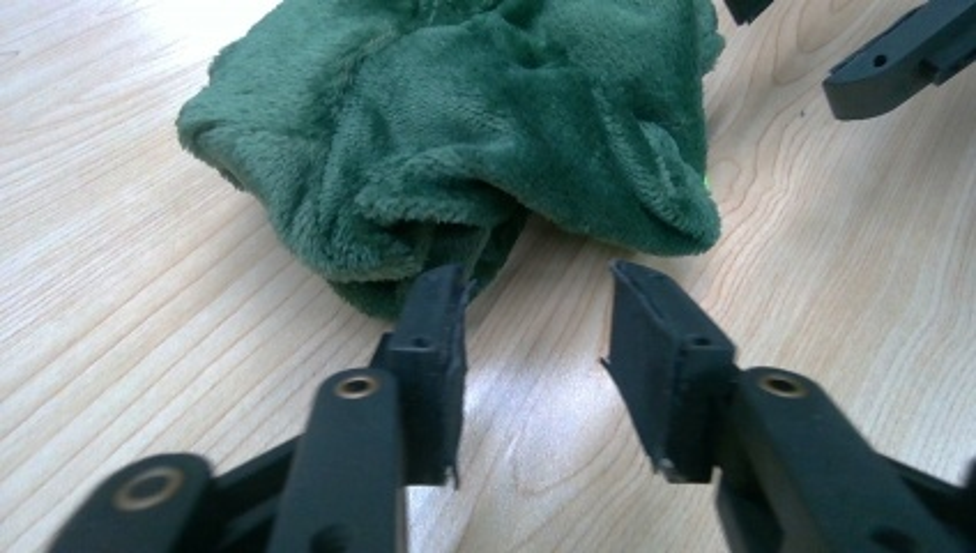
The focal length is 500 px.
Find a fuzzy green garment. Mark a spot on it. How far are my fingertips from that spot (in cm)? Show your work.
Where the fingertips would meet: at (530, 309), depth ~ 11.4 cm
Fuzzy green garment: at (415, 120), depth ~ 12.6 cm
Ahead = object depth - fingertip depth = 12.6 - 11.4 = 1.2 cm
Right of the fingertips ~ -2.8 cm
Down from the fingertips ~ -4.7 cm
Total distance = sqrt(ahead**2 + right**2 + down**2) = sqrt(1.2**2 + (-2.8)**2 + (-4.7)**2) = 5.6 cm
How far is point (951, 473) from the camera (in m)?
0.131
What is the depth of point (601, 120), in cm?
12.9
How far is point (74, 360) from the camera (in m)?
0.148
